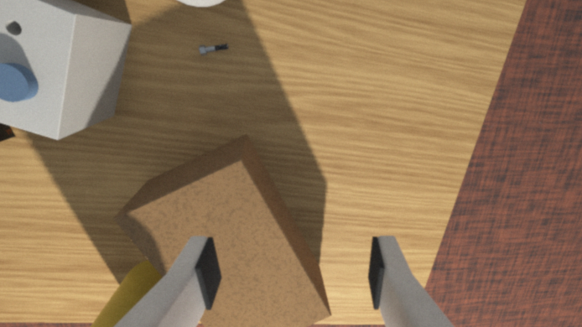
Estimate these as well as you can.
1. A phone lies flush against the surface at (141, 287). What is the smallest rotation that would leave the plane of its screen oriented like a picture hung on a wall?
roughly 3 deg
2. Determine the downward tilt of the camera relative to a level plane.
roughly 71 deg
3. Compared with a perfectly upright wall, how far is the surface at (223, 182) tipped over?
roughly 90 deg
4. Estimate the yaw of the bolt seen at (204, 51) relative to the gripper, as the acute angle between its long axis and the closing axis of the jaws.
roughly 8 deg
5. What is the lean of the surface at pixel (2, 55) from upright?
roughly 90 deg
